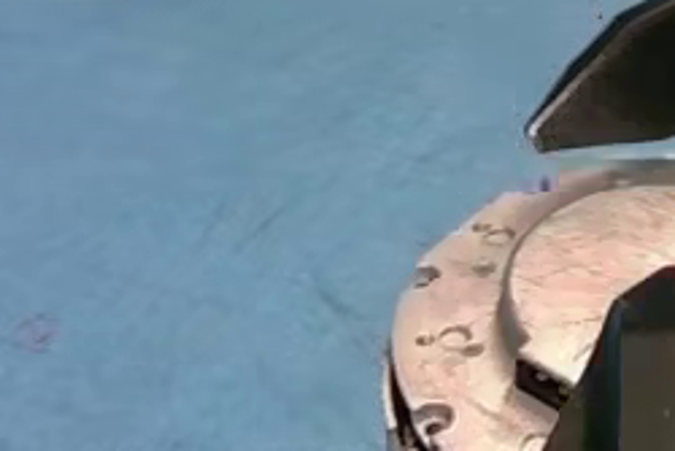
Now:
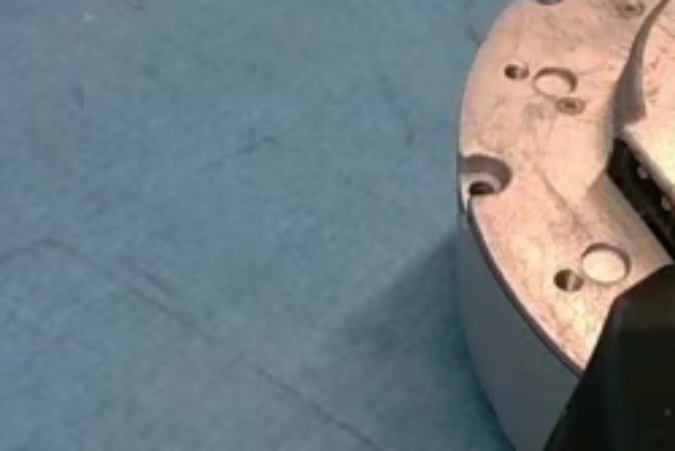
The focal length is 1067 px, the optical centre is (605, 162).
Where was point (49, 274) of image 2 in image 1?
out of view
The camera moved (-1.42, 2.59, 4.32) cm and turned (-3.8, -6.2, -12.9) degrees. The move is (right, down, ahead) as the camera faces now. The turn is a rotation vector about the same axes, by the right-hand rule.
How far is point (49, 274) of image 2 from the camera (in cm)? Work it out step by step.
Same point in image 1: out of view, so can't triangulate
Depth by eye ≈ 13.3 cm
